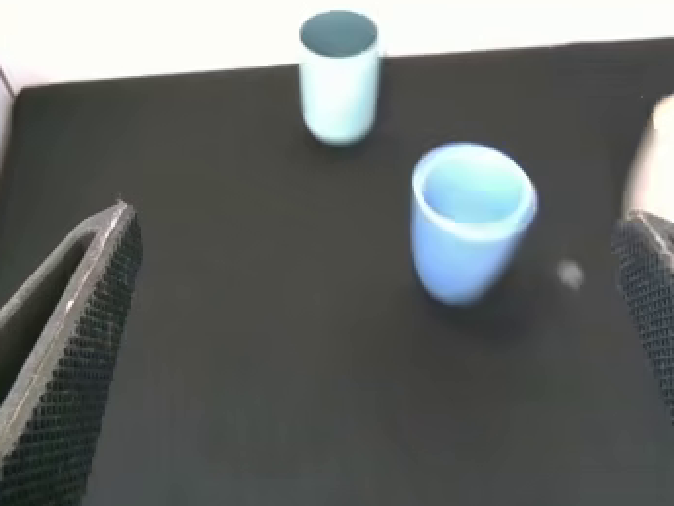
Question: What's farther from the viewpoint: the teal cup at (338,77) or the point at (481,112)?
Answer: the point at (481,112)

Question: What's farther from the viewpoint: the point at (331,96) or the point at (167,465)?
Answer: the point at (331,96)

Question: What's farther from the viewpoint: the point at (47,217) or the point at (481,258)?
Answer: the point at (47,217)

Question: Depth to the point at (245,69), please.
Answer: around 25.8 inches

